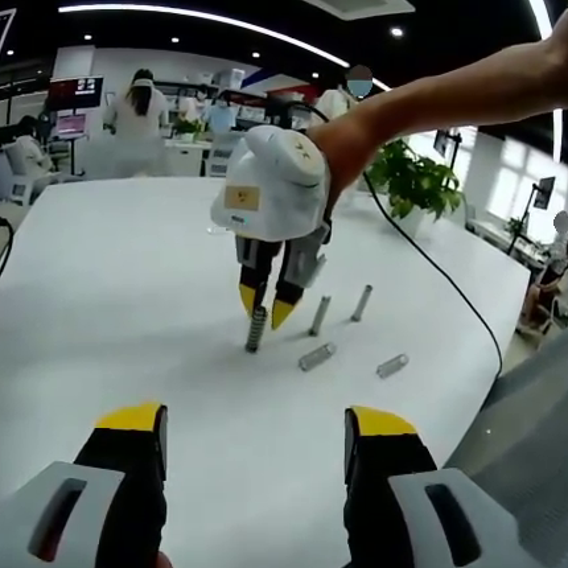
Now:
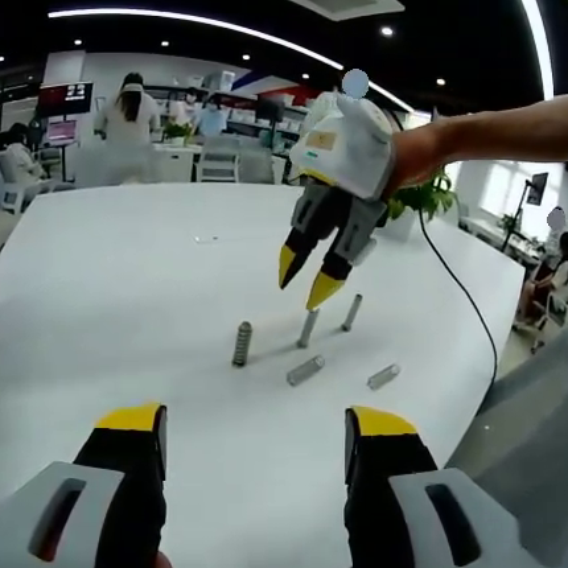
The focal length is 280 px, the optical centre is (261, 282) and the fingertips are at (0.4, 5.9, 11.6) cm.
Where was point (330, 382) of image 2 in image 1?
[339, 371]
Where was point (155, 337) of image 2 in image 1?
[164, 324]
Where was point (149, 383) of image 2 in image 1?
[157, 370]
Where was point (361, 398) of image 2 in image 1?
[364, 393]
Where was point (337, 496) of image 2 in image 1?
[337, 491]
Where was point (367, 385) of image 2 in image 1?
[376, 373]
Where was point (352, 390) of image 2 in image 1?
[361, 378]
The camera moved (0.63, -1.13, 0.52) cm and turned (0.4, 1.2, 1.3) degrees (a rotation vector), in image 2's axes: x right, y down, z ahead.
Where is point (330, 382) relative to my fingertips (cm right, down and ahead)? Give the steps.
Match in image 1: (339, 371)
Lens distortion: too large to triangulate
Depth ≈ 30.1 cm
Right of the camera ≈ 8.0 cm
Down from the camera ≈ 11.6 cm
Offset = (right, down, depth) - fingertips = (8.0, 11.6, 30.1) - (0.4, 5.9, 11.6) = (7.6, 5.7, 18.5) cm
Between the fingers? no
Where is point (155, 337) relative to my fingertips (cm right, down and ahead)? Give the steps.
Match in image 1: (164, 324)
Lens distortion: small
Corrected for the turn = (164, 324) rotated by (-0.4, -1.2, -1.3) degrees = (158, 329)
Disparity in y = 329 - 337 = -8 px, too small to triangulate
Depth ≈ 31.7 cm
Right of the camera ≈ -12.8 cm
Down from the camera ≈ 6.7 cm
Offset = (right, down, depth) - fingertips = (-12.8, 6.7, 31.7) - (0.4, 5.9, 11.6) = (-13.2, 0.8, 20.1) cm
Between the fingers? no
